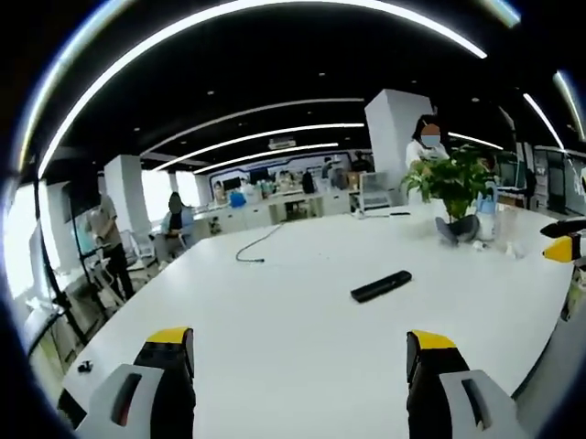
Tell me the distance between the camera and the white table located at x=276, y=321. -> 33.5 centimeters
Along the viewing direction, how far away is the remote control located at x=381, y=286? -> 36.8 centimeters
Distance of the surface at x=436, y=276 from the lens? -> 36.3 centimeters
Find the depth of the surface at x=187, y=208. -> 232.8 centimeters
